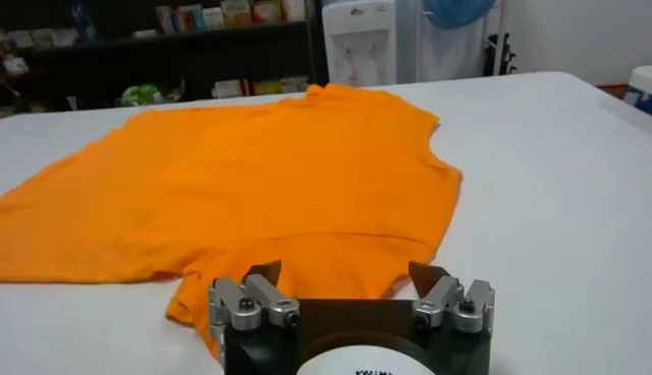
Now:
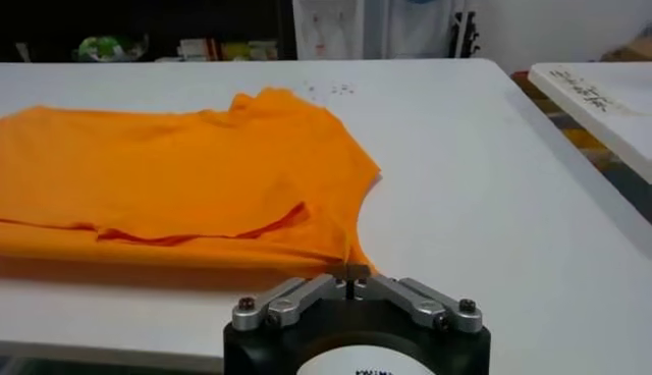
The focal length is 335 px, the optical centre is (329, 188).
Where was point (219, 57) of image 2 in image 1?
[251, 95]
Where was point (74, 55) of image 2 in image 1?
[117, 103]
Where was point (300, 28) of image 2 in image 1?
[332, 61]
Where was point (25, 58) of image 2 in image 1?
[74, 107]
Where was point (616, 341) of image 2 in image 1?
out of view
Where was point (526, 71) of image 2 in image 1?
hidden
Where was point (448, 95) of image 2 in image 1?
[531, 110]
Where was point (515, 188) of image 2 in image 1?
out of view
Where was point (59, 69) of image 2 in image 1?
[109, 113]
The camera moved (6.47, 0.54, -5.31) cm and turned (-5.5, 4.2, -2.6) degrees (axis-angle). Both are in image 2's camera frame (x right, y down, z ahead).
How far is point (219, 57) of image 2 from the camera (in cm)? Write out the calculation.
Match in image 1: (251, 95)
Lens distortion: small
With the camera's turn undone = (251, 95) rotated by (5.5, -4.2, 2.6) degrees = (227, 53)
Shift in x = 227 - 219 = 8 px, too small to triangulate
Estimated depth ~ 181.7 cm
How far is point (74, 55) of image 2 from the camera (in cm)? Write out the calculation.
Match in image 1: (117, 103)
Lens distortion: small
With the camera's turn undone = (117, 103) rotated by (5.5, -4.2, 2.6) degrees = (78, 51)
Shift in x = 78 - 74 = 4 px, too small to triangulate
Estimated depth ~ 177.3 cm
